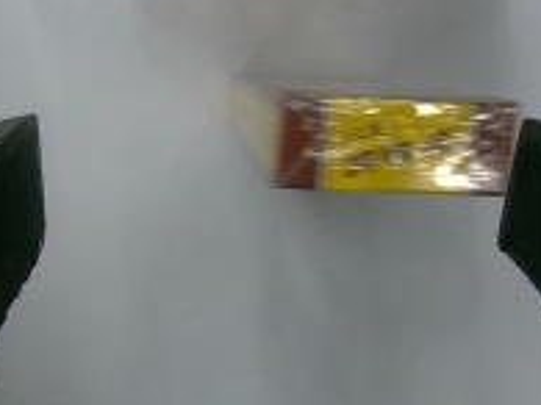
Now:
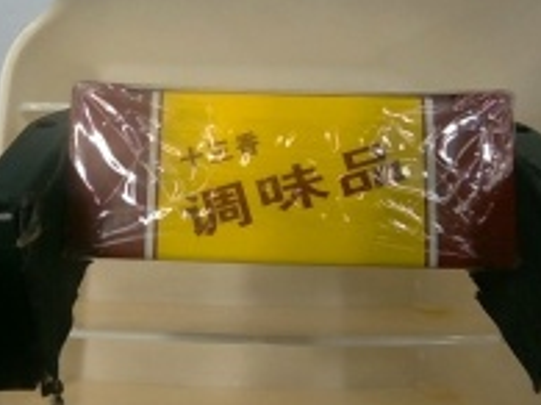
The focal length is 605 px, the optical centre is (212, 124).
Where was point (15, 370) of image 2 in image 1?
on the gripper
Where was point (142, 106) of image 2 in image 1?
moved
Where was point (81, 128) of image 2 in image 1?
moved
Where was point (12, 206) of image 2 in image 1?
on the gripper
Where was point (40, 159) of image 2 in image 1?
on the gripper
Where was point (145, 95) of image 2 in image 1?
moved
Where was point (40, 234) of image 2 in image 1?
on the gripper
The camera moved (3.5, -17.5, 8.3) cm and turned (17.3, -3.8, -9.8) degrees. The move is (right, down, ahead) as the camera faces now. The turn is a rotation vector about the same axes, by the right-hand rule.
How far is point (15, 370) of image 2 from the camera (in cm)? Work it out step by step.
Match in image 1: it moves with the camera, so can't triangulate
Depth ≈ 7.3 cm
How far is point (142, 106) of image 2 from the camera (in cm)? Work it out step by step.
Match in image 1: it moved, so can't triangulate
Depth ≈ 7.7 cm
